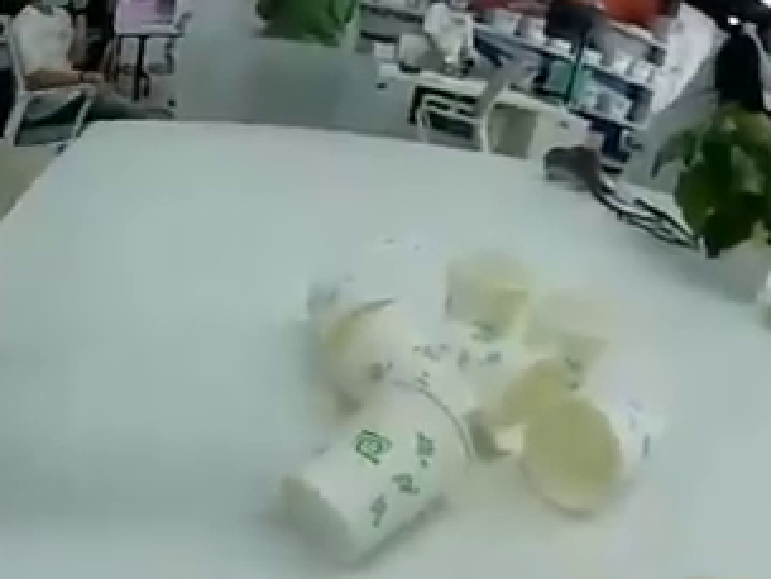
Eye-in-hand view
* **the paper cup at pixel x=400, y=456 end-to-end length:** 97 millimetres
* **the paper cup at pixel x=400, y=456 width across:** 53 millimetres
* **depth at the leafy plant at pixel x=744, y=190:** 695 millimetres
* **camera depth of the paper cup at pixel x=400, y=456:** 256 millimetres
